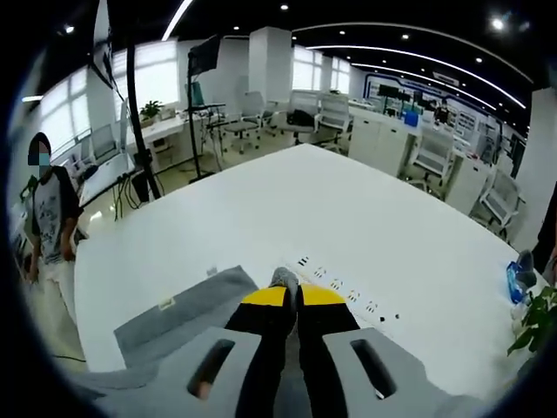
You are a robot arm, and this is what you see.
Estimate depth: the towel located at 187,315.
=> The camera is 25 cm from the towel located at 187,315.
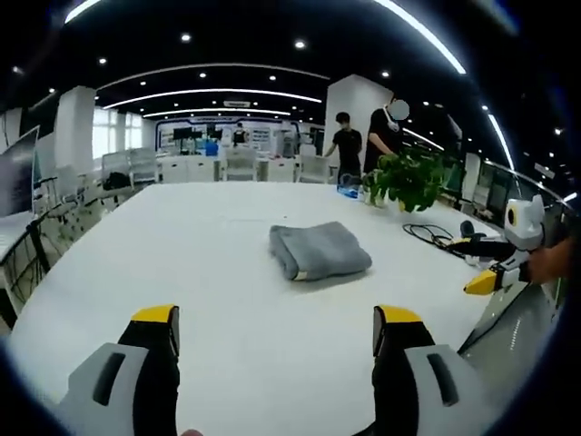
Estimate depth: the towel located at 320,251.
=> The camera is 38 cm from the towel located at 320,251.
